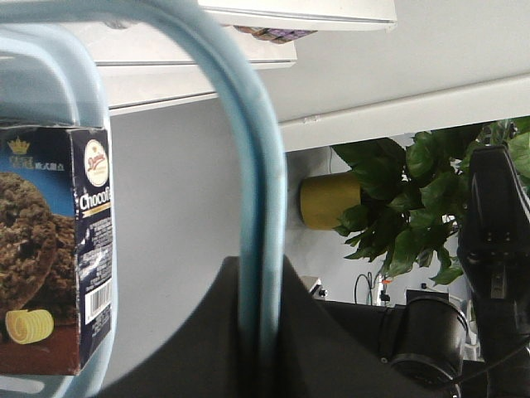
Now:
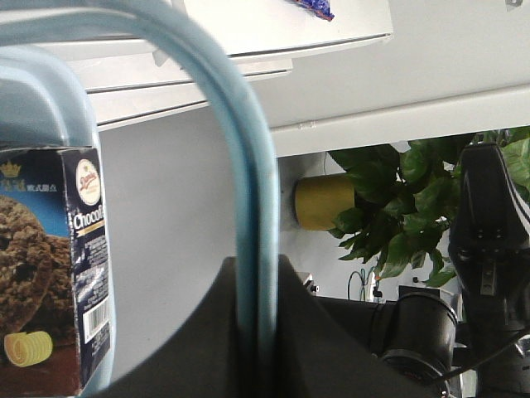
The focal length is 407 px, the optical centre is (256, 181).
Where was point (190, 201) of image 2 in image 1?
[194, 197]
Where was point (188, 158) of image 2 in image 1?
[192, 154]
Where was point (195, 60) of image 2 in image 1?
moved
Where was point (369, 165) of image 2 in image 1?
[375, 161]
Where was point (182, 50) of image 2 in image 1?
moved
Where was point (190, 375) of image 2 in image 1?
on the gripper
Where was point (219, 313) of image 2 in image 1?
on the gripper
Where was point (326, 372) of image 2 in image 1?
on the gripper
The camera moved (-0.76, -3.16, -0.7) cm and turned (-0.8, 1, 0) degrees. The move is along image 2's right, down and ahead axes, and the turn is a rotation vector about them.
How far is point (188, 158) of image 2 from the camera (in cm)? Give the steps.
Same point in image 1: (192, 154)
Lens distortion: small
Corrected for the turn = (192, 154) rotated by (0.8, -1, 0) degrees = (185, 148)
Shift in y = 148 - 158 = -10 px
Pixels from centre = 148 - 181 = -33 px
Depth = (focal length × move down - pixels from centre × move ahead) / shift = (407 × (-3.16) - (-33) × (-0.7)) / (-10) = (-1286.12 - 23.1) / (-10) = -1309.22 / (-10) = 130.9 cm
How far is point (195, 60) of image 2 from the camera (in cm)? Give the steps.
Same point in image 1: it moved, so can't triangulate
Estimated depth ≈ 8.5 cm
